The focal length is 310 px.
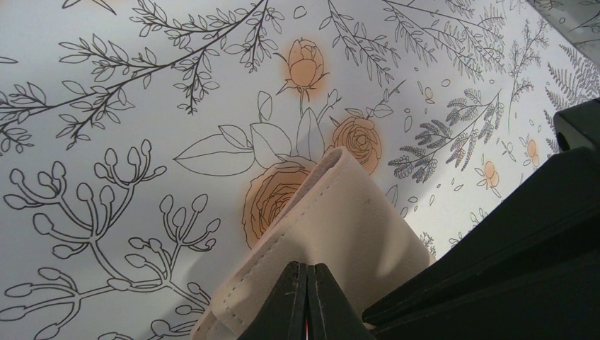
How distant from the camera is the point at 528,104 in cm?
21.1

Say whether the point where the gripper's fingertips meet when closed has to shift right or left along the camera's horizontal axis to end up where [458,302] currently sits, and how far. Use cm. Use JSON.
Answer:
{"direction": "right", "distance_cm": 3.9}

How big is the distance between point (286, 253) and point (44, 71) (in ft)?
0.267

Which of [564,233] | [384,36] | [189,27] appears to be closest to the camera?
[564,233]

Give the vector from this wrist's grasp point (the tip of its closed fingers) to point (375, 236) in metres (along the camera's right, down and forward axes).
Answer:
(0.025, -0.010, 0.014)

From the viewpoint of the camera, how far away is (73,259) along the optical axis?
0.079 meters

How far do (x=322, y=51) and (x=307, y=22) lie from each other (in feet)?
0.040

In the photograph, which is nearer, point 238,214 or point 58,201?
point 58,201

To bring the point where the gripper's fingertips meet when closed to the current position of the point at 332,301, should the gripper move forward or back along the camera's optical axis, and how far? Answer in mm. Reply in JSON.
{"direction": "back", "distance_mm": 29}

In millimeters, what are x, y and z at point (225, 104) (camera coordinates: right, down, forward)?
(-25, -21, 101)

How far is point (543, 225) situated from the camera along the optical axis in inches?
2.77

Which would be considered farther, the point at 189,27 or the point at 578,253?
the point at 189,27

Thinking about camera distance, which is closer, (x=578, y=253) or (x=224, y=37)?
(x=578, y=253)

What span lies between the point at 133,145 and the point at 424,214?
130 mm

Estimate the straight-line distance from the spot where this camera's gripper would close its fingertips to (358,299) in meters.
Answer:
0.024

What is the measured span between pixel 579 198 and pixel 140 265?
11.2 centimetres

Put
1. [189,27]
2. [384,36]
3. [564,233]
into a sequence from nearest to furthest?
[564,233]
[189,27]
[384,36]

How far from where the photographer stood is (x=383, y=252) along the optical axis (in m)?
0.111

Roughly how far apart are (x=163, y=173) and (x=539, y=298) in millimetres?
98

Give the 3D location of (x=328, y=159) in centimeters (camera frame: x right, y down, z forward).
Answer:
(1.0, -0.4, 11.4)

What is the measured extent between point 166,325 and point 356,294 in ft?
0.201

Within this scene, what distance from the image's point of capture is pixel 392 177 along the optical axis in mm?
140

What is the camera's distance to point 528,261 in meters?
0.073

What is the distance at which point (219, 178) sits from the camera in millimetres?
99

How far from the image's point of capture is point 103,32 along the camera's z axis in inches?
3.30

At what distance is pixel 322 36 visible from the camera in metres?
0.122

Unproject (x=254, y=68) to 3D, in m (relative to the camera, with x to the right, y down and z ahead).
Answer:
(-0.016, -0.035, 0.107)
